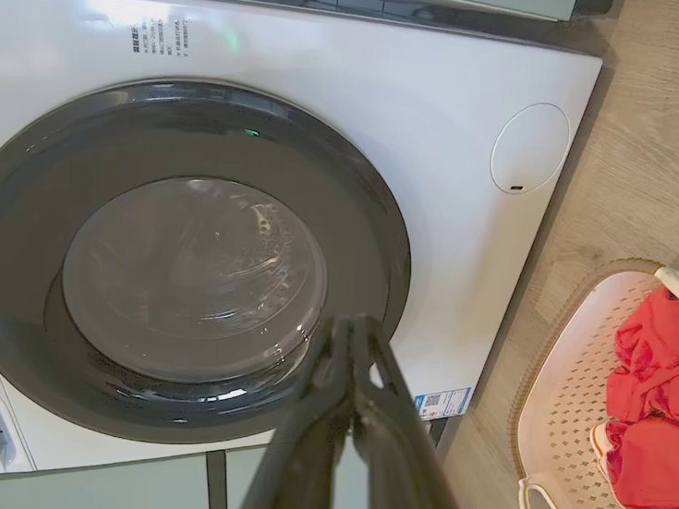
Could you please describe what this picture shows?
A gripper is held in front of a white front-loading washing machine with a dark round door, with a pale perforated basket of red fabric on the wood-look floor beside it.
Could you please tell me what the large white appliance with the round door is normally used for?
It is normally used for washing clothes.
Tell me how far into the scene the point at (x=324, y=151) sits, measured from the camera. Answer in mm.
It's roughly 452 millimeters from the lens.
